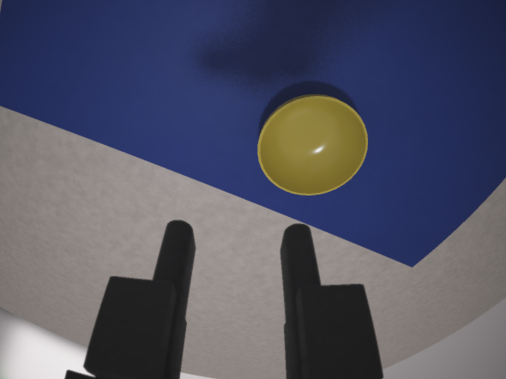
axial distance tip to the bowl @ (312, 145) (mm)	258
pixel (148, 80) along-axis offset from the fingertips (mm)	266
the bowl offset left or right of the fingertips (mm; positive means right)	+100
fingertip-to-pixel (296, 206) lateral offset (mm; count right as positive)	+94
pixel (153, 69) camera range (mm)	308
end effector advance needed to reach pixel (296, 206) (mm)	258
